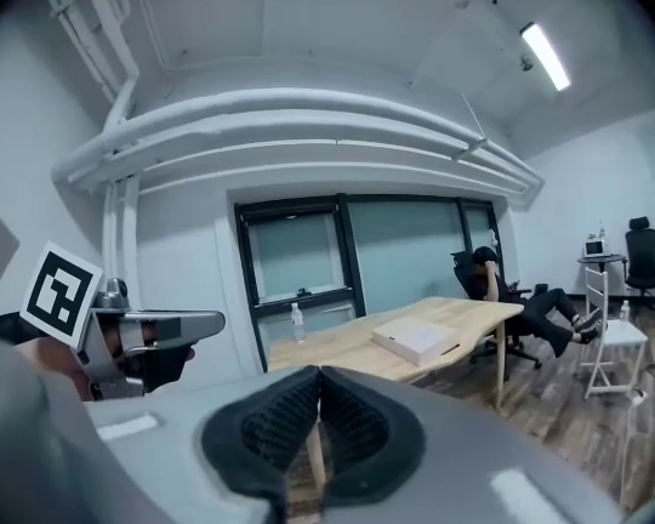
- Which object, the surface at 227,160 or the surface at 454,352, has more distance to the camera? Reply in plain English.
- The surface at 227,160.
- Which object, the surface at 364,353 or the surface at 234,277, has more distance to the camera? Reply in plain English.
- The surface at 234,277.
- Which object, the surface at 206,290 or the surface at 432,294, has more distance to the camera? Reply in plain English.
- The surface at 432,294.
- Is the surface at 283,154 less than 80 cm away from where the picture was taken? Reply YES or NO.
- NO
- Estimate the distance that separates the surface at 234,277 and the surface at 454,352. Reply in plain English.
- approx 123.7 cm
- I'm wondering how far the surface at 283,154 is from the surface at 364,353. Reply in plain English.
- Looks like 139.2 cm.
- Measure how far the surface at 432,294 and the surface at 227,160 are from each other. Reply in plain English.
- Around 232.9 cm.
